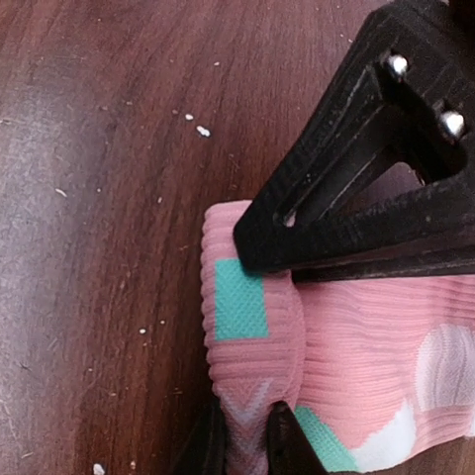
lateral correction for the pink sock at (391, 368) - Right 5.7 centimetres
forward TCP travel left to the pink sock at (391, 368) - 2.3 centimetres
